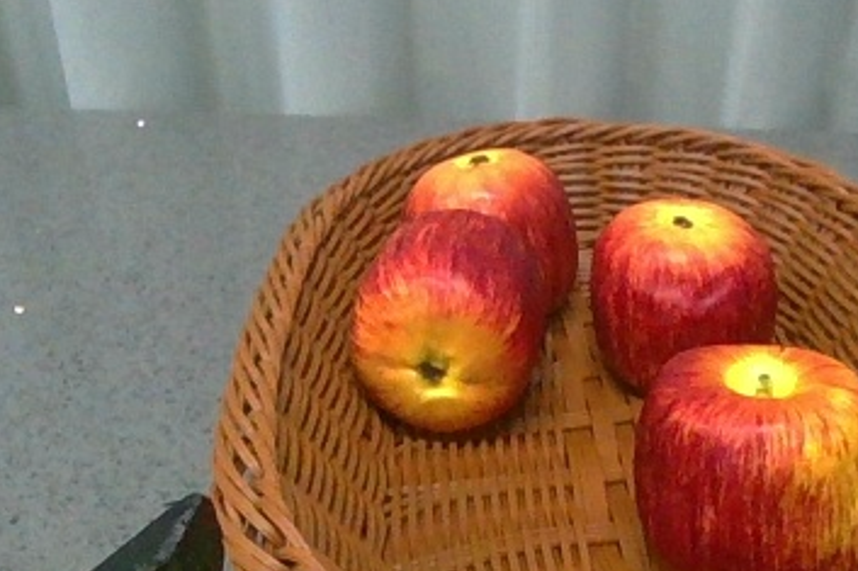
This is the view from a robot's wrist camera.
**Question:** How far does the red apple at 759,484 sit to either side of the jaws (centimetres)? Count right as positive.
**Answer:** 4.9

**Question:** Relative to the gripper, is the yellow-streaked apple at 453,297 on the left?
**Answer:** Yep.

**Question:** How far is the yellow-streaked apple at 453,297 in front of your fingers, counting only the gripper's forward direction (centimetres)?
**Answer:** 18.9

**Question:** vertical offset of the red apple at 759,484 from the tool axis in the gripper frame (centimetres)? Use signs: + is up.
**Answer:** -8.7

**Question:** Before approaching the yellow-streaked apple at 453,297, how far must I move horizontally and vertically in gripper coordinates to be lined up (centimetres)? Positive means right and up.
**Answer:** -3.1, -8.1

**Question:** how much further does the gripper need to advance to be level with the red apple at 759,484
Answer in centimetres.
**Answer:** 10.6

